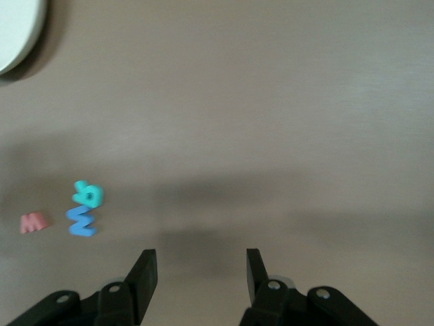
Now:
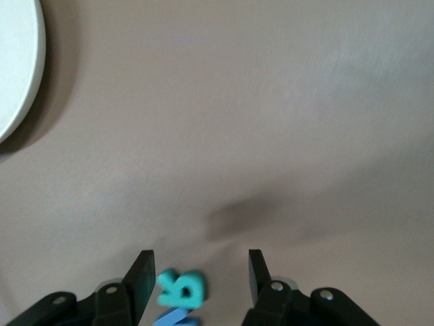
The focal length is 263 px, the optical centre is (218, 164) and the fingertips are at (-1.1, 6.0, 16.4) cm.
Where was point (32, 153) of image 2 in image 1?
[24, 85]
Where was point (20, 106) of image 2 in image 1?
[18, 51]
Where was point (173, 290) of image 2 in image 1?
[82, 192]
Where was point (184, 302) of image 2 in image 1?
[87, 202]
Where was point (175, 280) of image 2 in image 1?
[85, 187]
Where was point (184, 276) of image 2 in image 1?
[92, 186]
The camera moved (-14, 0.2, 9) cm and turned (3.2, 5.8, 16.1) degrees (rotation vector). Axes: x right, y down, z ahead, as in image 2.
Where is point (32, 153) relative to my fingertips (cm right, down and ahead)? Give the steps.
Same point in image 1: (24, 85)
Lens distortion: small
Corrected for the turn = (24, 85) rotated by (-3.2, -5.8, -16.1) degrees = (-32, 159)
Parallax in x = -32 - 32 = -64 px
Pixels from centre = -32 - 218 = -250 px
Depth = (focal length * move right - pixels from centre * move ahead) / parallax = (263 * (-14) - (-250) * 9) / (-64) = (-3682 - (-2250)) / (-64) = -1432 / (-64) = 22.4 cm
Right of the camera: about -16.1 cm
Down from the camera: about -0.9 cm
From the fingertips = (right, down, depth) - fingertips = (-16.1, -0.9, 22.4) - (-1.1, 6.0, 16.4) = (-15.0, -6.9, 6.0) cm
Would closing now pinch that exact spot? no
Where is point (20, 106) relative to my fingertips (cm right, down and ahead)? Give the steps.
Same point in image 1: (18, 51)
Lens distortion: small
Corrected for the turn = (18, 51) rotated by (-3.2, -5.8, -16.1) degrees = (-48, 126)
Parallax in x = -48 - 20 = -68 px
Pixels from centre = -48 - 218 = -266 px
Depth = (focal length * move right - pixels from centre * move ahead) / parallax = (263 * (-14) - (-266) * 9) / (-68) = (-3682 - (-2394)) / (-68) = -1288 / (-68) = 18.9 cm
Right of the camera: about -14.4 cm
Down from the camera: about -4.2 cm
From the fingertips = (right, down, depth) - fingertips = (-14.4, -4.2, 18.9) - (-1.1, 6.0, 16.4) = (-13.3, -10.2, 2.5) cm
Would closing now pinch that exact spot? no
